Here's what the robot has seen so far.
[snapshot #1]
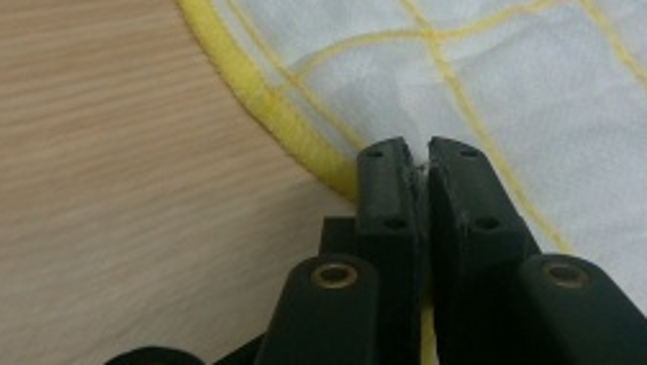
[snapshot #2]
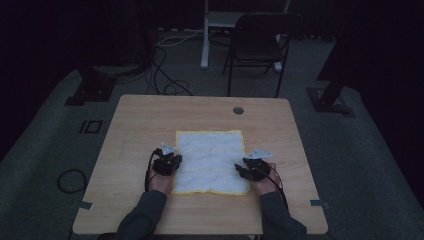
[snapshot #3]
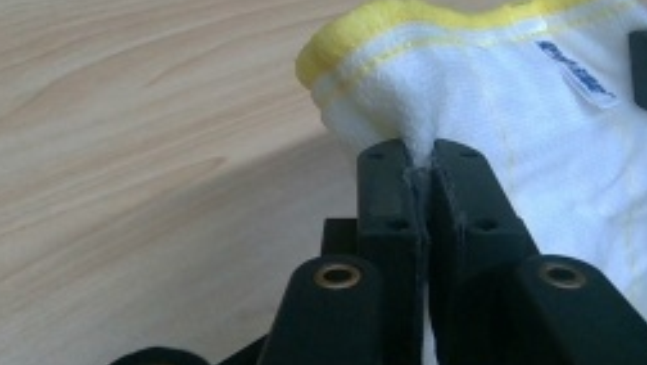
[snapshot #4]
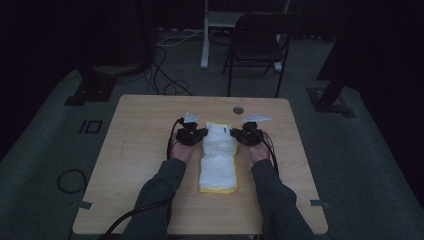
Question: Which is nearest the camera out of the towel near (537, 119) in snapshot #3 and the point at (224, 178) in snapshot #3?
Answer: The towel near (537, 119) in snapshot #3.

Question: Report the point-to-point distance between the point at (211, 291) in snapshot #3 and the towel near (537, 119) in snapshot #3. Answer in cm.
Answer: 11.7 cm.

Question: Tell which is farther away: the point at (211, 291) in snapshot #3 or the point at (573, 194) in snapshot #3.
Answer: The point at (211, 291) in snapshot #3.

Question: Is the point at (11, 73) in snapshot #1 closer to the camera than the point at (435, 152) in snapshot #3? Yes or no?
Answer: No.

